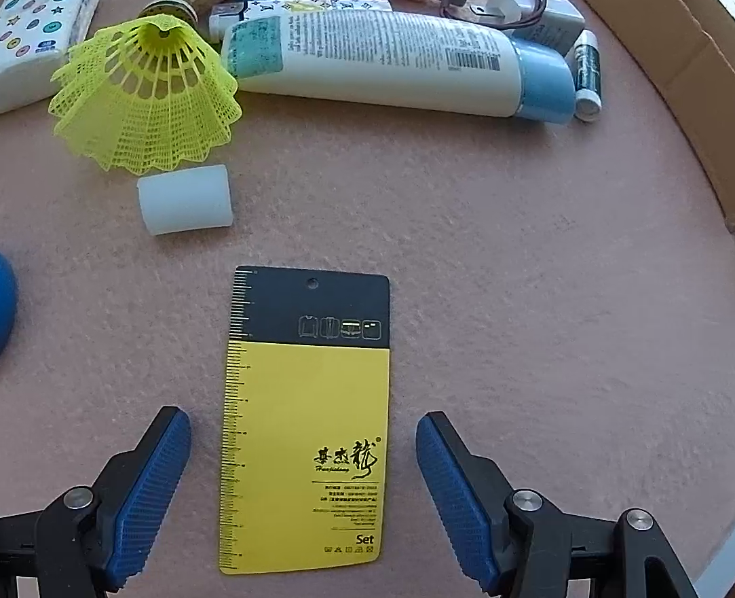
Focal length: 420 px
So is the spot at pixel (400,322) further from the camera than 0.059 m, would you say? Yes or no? yes
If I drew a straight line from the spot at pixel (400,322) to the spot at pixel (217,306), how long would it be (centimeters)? About 5.8 cm.
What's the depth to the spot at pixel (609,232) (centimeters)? Estimated at 16.2 cm.
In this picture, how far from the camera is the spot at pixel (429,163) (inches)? Roughly 5.9 in from the viewpoint.
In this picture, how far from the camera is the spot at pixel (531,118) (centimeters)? Its depth is about 15.5 cm.
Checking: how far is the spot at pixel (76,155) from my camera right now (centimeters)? The spot at pixel (76,155) sits about 12.5 cm away.
